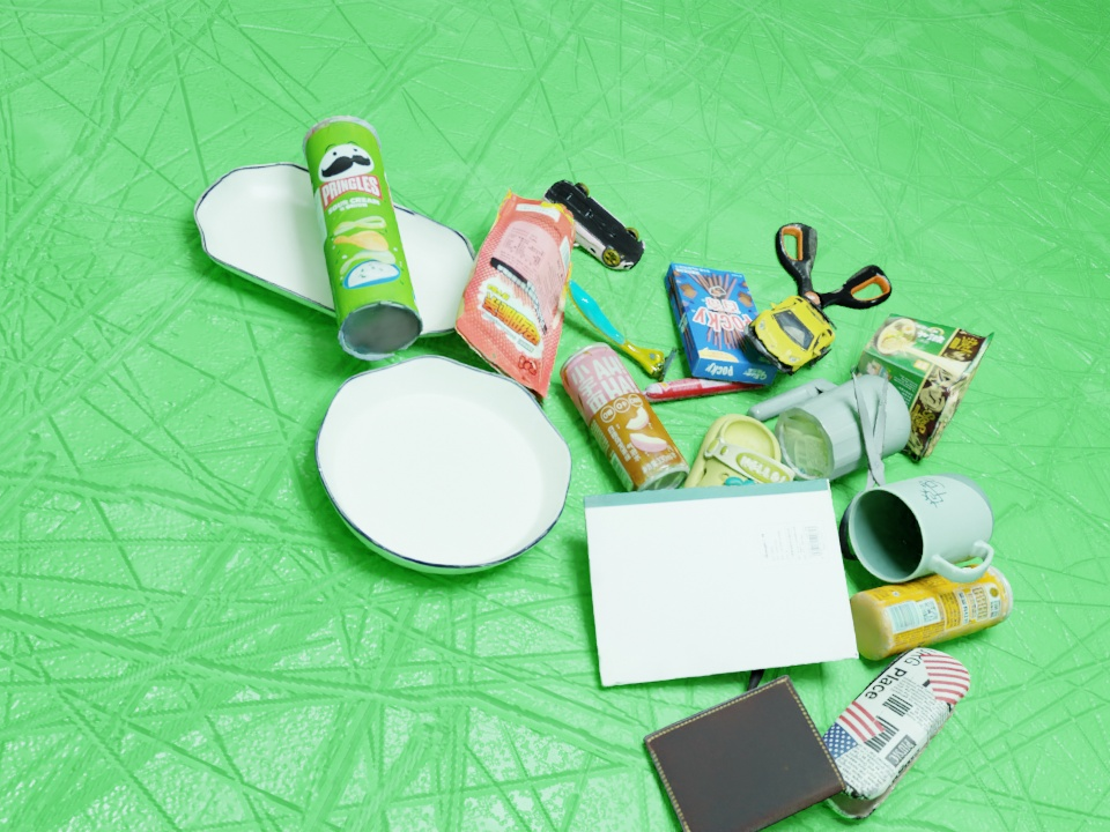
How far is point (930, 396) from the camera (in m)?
1.02
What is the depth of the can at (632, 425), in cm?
94.3
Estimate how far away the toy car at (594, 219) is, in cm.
111.5
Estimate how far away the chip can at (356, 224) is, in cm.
92.8
